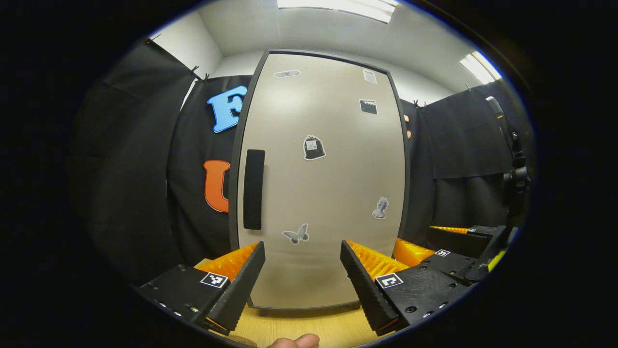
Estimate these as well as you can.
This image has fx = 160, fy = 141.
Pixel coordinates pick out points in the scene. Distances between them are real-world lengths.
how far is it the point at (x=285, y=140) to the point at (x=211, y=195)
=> 59.2 centimeters
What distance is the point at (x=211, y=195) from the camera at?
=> 63.9 centimeters
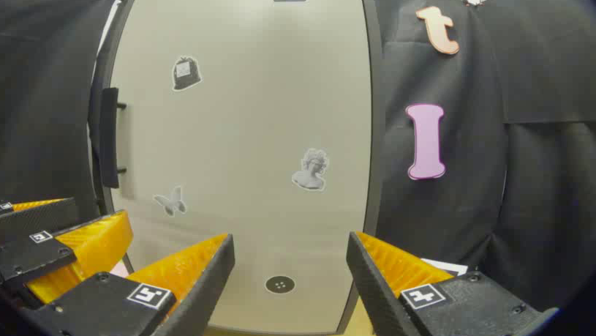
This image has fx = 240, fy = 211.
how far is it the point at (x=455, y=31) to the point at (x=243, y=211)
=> 104.4 centimeters
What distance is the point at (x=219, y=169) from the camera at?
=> 22.3 centimeters
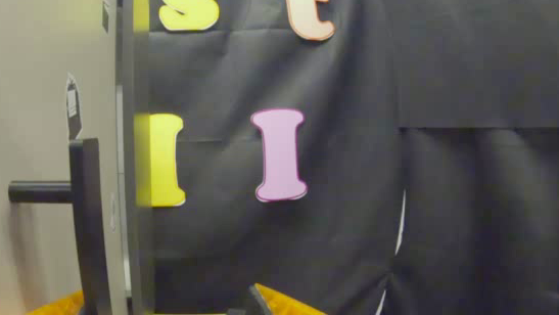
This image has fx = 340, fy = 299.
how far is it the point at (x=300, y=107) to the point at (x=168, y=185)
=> 43.7 centimeters
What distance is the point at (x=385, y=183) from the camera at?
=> 98.4 centimeters
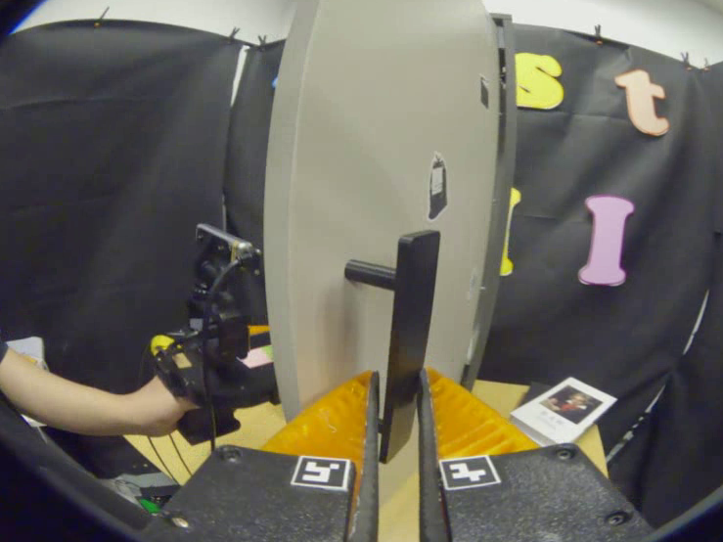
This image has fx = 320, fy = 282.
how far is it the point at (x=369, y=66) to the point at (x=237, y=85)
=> 132.7 centimeters
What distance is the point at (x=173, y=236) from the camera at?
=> 96.6 centimeters
